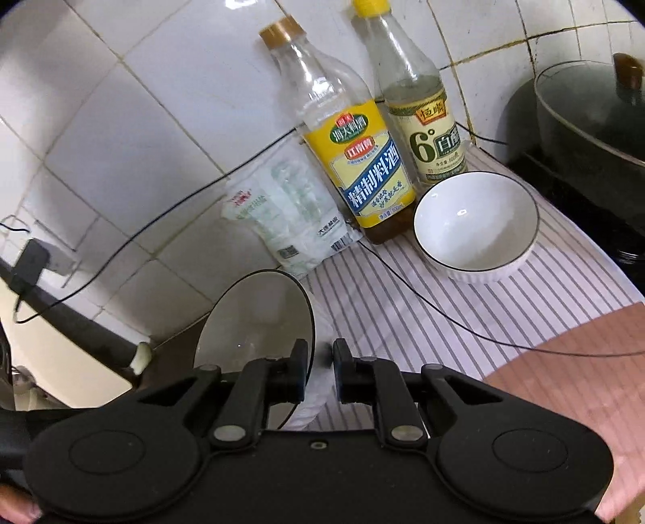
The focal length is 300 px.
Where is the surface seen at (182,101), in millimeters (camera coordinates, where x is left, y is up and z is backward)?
(119, 151, -210)

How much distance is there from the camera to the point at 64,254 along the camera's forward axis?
26.1cm

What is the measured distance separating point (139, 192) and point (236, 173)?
0.337 ft

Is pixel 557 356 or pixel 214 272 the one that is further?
pixel 214 272

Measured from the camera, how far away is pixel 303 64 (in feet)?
0.62

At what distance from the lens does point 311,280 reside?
0.32 m

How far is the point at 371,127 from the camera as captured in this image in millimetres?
215

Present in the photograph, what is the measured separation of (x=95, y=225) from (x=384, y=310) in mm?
314

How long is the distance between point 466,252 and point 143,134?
0.31m

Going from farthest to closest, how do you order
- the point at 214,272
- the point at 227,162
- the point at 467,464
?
the point at 214,272 > the point at 227,162 > the point at 467,464

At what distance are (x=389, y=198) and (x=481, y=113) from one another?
0.574 feet

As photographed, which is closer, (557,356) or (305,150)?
(557,356)

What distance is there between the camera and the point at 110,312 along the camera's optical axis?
34.0cm

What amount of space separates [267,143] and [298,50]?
9.6cm

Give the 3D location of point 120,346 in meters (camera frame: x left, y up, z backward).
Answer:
(0.306, -0.111, -0.378)

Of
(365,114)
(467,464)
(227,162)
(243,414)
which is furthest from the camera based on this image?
(227,162)

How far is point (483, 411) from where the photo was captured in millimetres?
58

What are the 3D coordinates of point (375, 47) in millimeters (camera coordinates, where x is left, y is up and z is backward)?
(-47, 191, -195)

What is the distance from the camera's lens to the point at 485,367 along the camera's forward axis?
0.19 m

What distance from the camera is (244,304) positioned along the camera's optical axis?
194 mm

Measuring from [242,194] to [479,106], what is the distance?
285 millimetres

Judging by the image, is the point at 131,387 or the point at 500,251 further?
the point at 131,387

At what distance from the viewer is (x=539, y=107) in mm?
190
